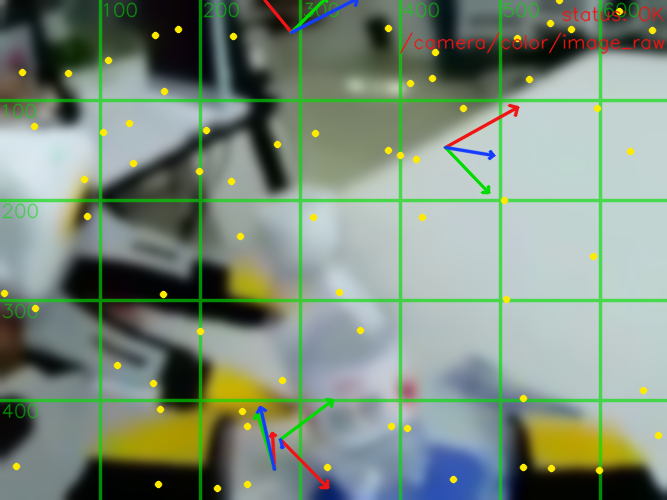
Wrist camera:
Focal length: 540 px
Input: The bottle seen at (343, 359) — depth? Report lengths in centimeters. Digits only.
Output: 22
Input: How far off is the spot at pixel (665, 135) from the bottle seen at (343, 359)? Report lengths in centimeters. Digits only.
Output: 54
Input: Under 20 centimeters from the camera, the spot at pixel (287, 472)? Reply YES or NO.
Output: NO.
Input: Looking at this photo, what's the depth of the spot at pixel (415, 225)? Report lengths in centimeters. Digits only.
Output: 55
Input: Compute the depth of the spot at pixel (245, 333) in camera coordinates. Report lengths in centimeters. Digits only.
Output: 47
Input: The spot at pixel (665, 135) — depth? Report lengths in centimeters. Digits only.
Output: 55
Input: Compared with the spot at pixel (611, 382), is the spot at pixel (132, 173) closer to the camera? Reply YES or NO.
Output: NO.
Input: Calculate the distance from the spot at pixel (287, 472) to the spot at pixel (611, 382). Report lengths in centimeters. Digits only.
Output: 21
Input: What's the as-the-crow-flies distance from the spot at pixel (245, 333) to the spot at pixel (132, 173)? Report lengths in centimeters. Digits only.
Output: 19
